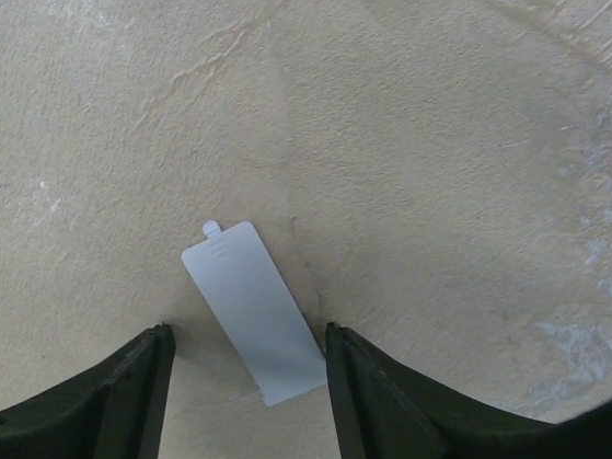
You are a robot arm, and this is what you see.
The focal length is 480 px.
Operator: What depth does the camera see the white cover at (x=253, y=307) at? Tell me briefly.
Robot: Depth: 6 inches.
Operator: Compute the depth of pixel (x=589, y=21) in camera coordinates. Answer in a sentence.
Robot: The camera is 5 inches from pixel (x=589, y=21).
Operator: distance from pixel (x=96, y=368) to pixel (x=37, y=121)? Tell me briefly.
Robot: 3 inches
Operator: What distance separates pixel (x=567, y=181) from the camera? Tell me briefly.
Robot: Roughly 6 inches.
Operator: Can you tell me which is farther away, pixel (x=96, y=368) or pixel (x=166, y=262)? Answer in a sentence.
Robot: Pixel (x=166, y=262) is further.
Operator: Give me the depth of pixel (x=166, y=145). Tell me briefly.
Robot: Roughly 5 inches from the viewpoint.
